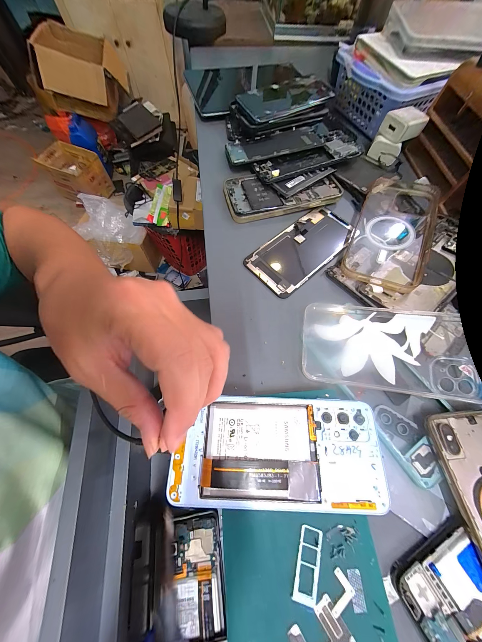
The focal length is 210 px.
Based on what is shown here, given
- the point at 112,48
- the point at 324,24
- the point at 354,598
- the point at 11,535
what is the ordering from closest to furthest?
the point at 354,598 → the point at 11,535 → the point at 324,24 → the point at 112,48

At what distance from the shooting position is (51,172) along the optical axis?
3.688 ft

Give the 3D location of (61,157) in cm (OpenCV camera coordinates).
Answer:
(-109.4, -99.4, 125.1)

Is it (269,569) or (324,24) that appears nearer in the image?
(269,569)

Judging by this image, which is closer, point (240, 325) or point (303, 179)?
point (240, 325)

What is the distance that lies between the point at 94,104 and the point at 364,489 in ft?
6.095

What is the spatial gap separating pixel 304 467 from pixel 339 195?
32.7 cm

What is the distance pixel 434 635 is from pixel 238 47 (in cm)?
94.5

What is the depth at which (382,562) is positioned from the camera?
0.514ft

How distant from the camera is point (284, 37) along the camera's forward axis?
0.489 m

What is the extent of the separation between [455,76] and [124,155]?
1.659m

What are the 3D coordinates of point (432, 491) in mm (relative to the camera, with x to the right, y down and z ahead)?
(159, 142, 171)

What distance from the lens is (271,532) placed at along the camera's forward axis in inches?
5.78

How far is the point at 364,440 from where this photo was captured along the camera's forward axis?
0.164 metres

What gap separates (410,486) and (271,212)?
0.322 metres

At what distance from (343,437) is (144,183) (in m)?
1.010

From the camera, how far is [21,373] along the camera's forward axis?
0.742ft

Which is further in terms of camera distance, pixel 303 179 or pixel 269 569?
pixel 303 179

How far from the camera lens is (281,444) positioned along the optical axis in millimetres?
164

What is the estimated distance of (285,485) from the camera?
150mm

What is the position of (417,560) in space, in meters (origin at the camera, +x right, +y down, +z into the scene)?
(0.130, 0.176, 0.151)

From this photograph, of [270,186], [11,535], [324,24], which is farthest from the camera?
[324,24]

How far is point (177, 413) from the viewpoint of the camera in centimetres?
10.2
